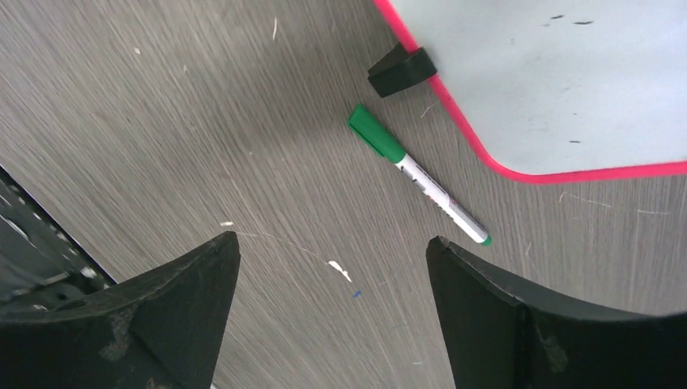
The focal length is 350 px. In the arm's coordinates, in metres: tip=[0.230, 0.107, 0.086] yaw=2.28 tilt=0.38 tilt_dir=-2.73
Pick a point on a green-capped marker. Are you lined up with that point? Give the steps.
Green-capped marker: pixel (417, 173)
Spot straight below the gripper: (318, 166)
Error right in the image ~ 0.059 m
Error up in the image ~ -0.002 m
Image right, in the arm's axes = (cos(yaw), sin(yaw)) = (cos(2.28), sin(2.28)) = (-0.651, 0.759)
Image up, in the arm's axes = (-sin(yaw), cos(yaw)) = (-0.759, -0.651)
Move = error right * image right + error up * image up = 0.059 * (-0.651, 0.759) + (-0.002) * (-0.759, -0.651) = (-0.037, 0.046) m
Goal = tip + move = (0.230, 0.107) + (-0.037, 0.046) = (0.193, 0.153) m
Length of the move = sqrt((-0.037)**2 + 0.046**2) = 0.059 m
Lined up (within 0.02 m)? 0.059 >= 0.02, so no
